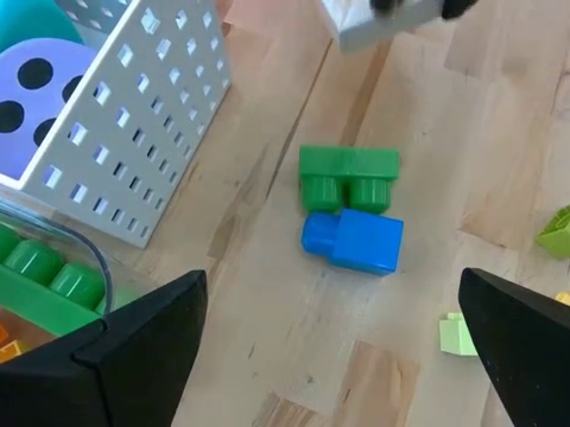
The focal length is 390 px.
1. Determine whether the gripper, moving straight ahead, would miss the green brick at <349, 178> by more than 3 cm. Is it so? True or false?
false
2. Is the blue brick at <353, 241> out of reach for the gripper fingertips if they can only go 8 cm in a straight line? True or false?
true
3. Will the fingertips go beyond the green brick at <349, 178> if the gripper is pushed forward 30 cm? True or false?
true
